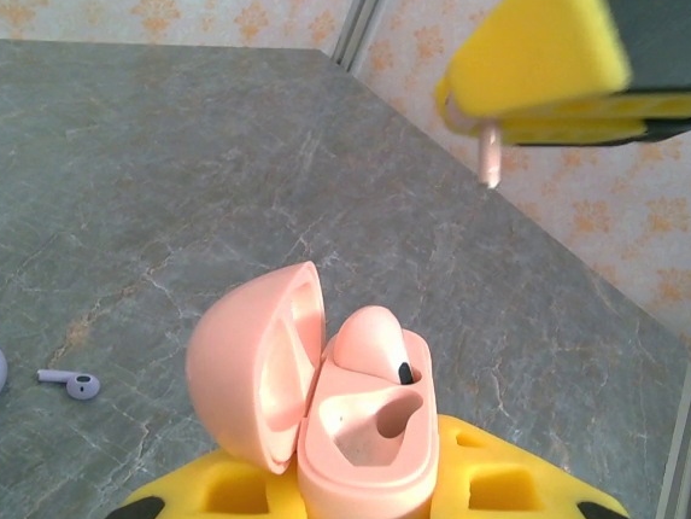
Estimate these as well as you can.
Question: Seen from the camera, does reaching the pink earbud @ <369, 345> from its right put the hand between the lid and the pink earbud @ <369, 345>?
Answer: no

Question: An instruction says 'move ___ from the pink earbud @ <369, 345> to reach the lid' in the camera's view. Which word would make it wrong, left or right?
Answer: right

